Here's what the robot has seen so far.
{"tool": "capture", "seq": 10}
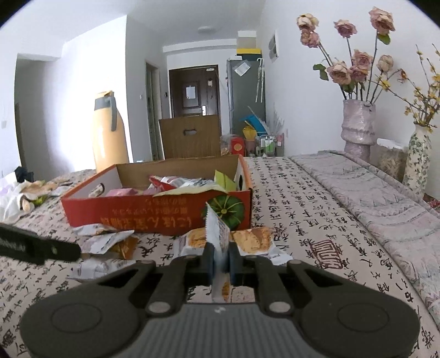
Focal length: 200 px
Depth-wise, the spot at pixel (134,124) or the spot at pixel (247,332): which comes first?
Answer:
Pretty sure it's the spot at pixel (247,332).
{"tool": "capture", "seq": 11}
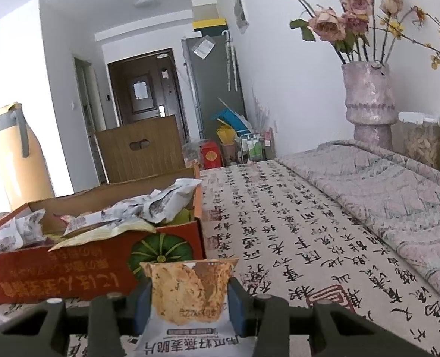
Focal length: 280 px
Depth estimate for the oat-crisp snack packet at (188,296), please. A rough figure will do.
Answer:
12 cm or so.
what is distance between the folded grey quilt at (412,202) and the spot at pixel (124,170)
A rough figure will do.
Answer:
Straight line: 116 cm.
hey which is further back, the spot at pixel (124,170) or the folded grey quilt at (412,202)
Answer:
The spot at pixel (124,170) is more distant.
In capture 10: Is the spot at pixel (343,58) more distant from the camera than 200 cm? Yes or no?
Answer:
no
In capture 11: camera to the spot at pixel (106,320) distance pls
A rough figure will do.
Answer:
7 cm or so.
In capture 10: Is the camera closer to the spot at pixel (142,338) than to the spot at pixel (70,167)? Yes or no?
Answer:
yes
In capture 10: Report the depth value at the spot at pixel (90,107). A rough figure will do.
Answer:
Roughly 243 cm from the viewpoint.
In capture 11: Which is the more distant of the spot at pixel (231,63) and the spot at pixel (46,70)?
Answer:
My answer is the spot at pixel (231,63).
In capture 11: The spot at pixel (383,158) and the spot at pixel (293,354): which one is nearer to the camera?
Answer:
Looks like the spot at pixel (293,354).
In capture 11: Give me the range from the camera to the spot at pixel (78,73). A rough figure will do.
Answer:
334 cm.
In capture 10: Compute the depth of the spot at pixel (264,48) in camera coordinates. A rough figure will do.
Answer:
Roughly 235 cm from the viewpoint.
